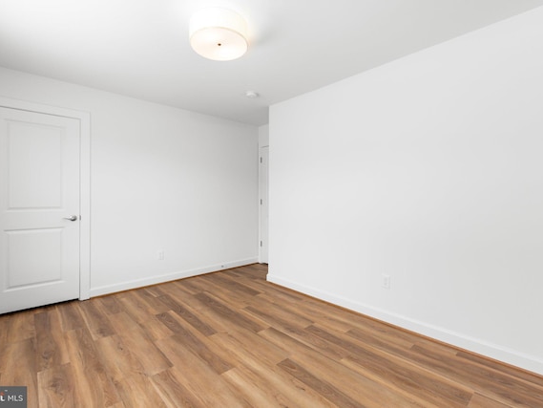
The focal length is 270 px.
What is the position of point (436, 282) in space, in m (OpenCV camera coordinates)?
(1.41, 0.67, 2.35)

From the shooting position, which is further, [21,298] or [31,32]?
[21,298]

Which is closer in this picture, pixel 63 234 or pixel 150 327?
pixel 150 327

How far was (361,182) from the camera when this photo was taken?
9.39ft

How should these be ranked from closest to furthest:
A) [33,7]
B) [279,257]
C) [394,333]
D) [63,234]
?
[33,7], [394,333], [63,234], [279,257]

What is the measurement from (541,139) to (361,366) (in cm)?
201

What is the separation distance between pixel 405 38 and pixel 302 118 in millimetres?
1413

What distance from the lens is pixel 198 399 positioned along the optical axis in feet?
5.25

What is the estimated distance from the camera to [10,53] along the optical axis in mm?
2413

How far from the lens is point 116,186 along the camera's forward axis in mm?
3409

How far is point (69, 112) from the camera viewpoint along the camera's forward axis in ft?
9.95

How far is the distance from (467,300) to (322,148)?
202 cm

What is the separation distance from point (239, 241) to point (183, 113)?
2253mm

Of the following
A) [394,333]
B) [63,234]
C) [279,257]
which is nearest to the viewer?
[394,333]

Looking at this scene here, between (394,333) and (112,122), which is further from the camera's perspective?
(112,122)

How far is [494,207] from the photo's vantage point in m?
2.07

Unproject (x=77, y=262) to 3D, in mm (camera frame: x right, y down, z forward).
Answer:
(-2262, 679, 3118)

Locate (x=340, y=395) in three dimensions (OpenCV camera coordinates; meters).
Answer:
(0.42, 1.17, 1.67)

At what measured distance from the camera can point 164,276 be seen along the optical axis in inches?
150

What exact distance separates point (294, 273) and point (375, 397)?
6.47 ft

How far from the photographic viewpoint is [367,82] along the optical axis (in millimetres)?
2793

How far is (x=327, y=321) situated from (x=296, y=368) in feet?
2.77

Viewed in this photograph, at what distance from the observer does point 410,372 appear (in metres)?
1.91
